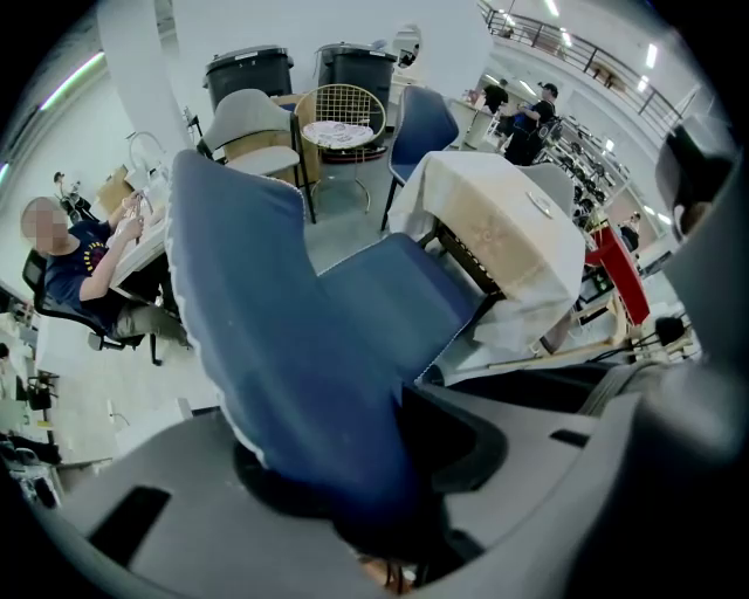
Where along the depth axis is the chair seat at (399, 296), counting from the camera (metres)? About 0.447 metres from the camera.
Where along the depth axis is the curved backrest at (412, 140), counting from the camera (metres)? About 0.631 metres from the camera.
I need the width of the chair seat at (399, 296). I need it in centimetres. Somewhere near 33.7 centimetres.
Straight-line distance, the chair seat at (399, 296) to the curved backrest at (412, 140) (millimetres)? ~746 millimetres
